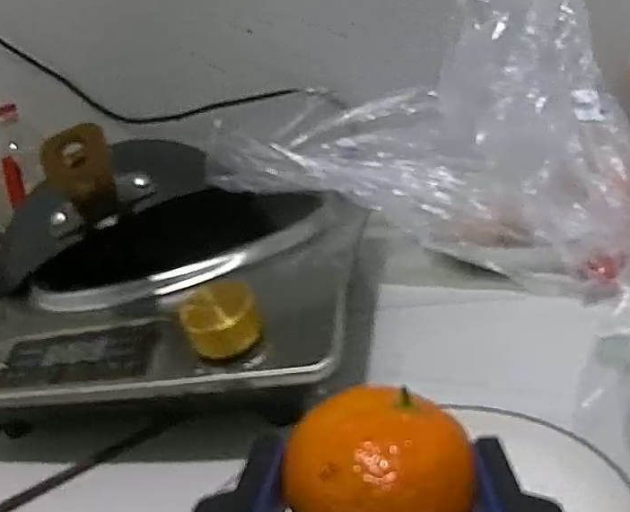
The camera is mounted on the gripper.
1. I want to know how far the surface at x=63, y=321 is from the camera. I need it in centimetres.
34.1 cm.
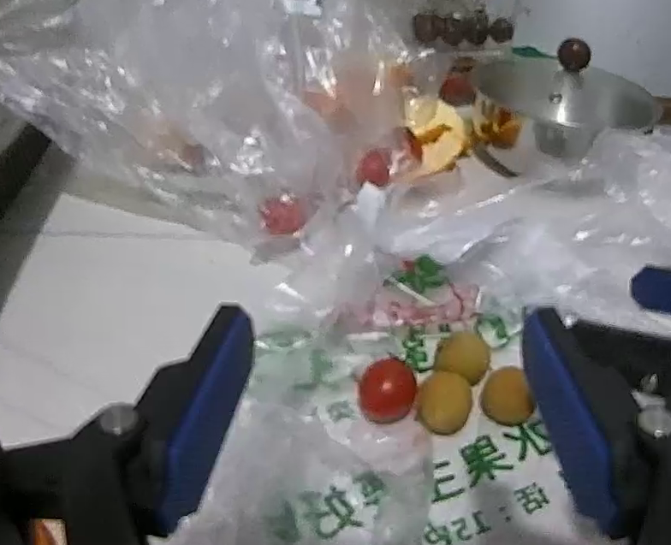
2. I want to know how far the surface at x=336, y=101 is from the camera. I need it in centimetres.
32.1 cm.
